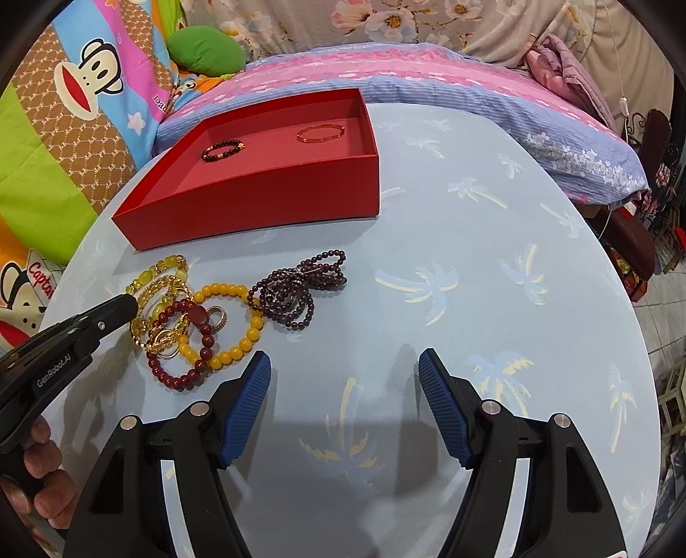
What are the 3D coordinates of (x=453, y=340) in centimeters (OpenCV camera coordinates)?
(5.9, 2.8, 13.3)

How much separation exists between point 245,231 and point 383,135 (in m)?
0.200

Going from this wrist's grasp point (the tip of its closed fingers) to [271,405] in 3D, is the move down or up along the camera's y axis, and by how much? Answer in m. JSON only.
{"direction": "down", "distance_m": 0.023}

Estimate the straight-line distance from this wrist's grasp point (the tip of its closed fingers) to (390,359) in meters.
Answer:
0.023

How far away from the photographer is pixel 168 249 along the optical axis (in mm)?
203

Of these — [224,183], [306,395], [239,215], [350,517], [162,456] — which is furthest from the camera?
[239,215]

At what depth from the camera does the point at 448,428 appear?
78 mm

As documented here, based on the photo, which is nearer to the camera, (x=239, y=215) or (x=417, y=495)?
(x=417, y=495)

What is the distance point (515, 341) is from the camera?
12.7 centimetres

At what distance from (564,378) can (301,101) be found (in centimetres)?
41.1

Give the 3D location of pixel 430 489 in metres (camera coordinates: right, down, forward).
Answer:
(0.039, 0.092, 0.091)

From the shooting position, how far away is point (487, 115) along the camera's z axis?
364 mm

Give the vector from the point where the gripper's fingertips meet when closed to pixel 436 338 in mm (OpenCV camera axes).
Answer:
(48, -10, 6)

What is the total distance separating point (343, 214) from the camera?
18.7cm

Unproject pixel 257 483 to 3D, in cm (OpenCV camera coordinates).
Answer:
(-4.2, 9.5, 10.0)

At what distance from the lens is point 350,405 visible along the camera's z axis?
0.121 metres

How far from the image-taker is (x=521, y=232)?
0.172m

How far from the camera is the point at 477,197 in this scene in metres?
0.197

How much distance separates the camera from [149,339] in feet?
0.481

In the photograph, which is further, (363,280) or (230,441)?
(363,280)

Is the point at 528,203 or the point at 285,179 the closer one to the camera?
the point at 285,179

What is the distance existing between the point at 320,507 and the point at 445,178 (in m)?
0.258

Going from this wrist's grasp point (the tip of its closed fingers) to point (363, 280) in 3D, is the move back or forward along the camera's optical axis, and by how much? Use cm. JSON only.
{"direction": "forward", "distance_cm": 3.2}

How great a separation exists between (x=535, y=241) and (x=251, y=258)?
0.216 meters

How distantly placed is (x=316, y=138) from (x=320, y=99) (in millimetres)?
82

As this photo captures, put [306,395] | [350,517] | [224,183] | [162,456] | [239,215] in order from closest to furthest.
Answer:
[162,456] < [350,517] < [306,395] < [224,183] < [239,215]

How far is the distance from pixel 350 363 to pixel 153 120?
0.670m
